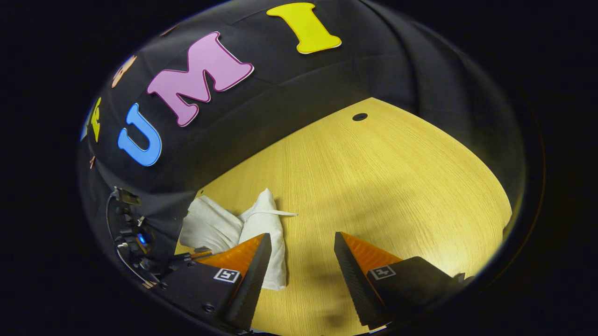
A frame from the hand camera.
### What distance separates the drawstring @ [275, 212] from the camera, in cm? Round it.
Roughly 32 cm.

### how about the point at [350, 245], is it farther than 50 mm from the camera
Yes.

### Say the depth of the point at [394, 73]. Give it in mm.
Roughly 450 mm.

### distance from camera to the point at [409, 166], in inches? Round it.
Roughly 10 in.

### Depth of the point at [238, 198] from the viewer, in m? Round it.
Roughly 0.50 m.

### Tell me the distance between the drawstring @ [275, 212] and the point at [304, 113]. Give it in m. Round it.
Roughly 0.47 m.

